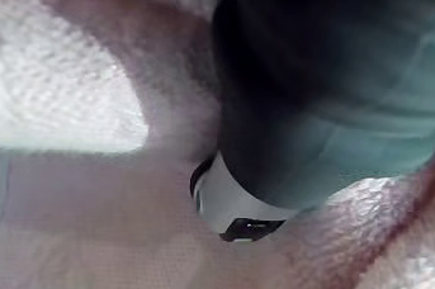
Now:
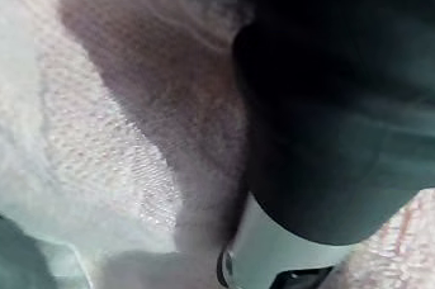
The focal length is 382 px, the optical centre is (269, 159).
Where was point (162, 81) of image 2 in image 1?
moved
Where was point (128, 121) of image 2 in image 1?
moved
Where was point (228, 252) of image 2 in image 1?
on the gripper
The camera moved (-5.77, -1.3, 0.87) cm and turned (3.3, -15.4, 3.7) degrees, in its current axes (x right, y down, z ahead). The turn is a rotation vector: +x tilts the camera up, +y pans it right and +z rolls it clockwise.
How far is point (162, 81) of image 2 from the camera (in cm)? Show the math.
Same point in image 1: it moved, so can't triangulate
Depth by eye ≈ 8.6 cm
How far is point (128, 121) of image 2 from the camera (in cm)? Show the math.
Same point in image 1: it moved, so can't triangulate
Depth by eye ≈ 8.8 cm
